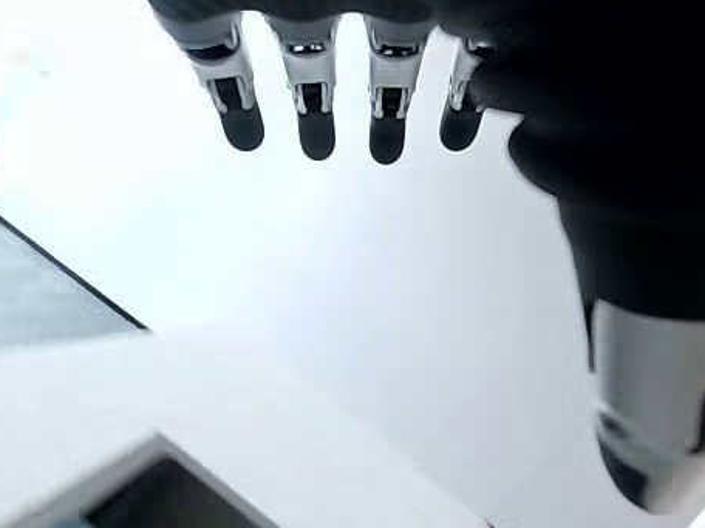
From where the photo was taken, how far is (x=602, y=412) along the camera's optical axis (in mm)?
116

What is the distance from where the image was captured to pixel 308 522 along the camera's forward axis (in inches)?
23.18

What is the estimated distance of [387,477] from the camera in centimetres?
98.5

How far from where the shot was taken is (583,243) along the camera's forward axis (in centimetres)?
7.4

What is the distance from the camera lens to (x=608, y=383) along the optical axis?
10.4 cm

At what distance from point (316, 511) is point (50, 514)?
1.171 ft

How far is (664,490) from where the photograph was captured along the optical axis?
4.77 inches

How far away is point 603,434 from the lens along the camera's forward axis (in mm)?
121

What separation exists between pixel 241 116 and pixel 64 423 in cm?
40.1

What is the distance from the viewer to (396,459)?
117.8cm

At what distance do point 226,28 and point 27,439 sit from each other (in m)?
0.41

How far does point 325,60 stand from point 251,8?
0.07 m

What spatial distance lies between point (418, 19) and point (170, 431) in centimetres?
56.4

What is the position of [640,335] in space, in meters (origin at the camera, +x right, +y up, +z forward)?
(0.053, -0.013, 0.085)

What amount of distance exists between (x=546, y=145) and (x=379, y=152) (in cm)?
15.1

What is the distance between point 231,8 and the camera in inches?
3.97

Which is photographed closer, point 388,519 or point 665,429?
point 665,429

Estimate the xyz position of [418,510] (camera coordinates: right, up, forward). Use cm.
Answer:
(13.1, -48.9, 93.7)

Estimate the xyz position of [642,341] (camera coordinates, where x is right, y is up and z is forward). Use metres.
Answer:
(0.054, -0.015, 0.086)
